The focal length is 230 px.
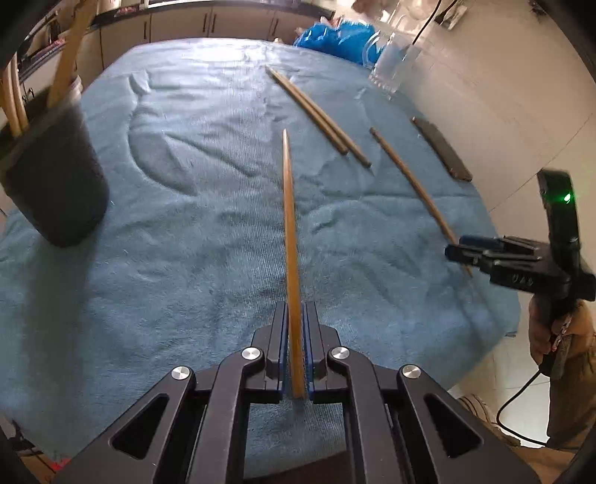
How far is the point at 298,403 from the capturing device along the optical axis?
0.12m

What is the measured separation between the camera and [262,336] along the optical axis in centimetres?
9.3

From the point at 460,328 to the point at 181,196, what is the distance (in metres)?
0.29

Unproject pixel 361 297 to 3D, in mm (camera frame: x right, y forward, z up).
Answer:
(50, 166, -37)

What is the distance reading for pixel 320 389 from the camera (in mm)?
65

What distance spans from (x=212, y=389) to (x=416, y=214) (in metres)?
0.25

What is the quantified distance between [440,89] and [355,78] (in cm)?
30.3

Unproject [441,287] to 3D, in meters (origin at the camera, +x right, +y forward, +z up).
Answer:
(0.149, 0.198, -0.039)

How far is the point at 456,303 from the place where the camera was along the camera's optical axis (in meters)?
0.20

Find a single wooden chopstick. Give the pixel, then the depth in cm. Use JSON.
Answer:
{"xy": [291, 238], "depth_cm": 15.9}

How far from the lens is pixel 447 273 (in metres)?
0.21

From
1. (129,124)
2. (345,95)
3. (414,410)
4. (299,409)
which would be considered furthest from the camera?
(345,95)

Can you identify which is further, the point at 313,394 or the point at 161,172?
the point at 161,172

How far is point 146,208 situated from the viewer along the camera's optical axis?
145 mm

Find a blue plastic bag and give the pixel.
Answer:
[335, 37]

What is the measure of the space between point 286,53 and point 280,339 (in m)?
0.56

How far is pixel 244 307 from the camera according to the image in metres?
0.14

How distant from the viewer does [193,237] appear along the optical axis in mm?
149

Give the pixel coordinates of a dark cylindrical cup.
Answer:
(56, 178)

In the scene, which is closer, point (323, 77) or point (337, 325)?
point (337, 325)
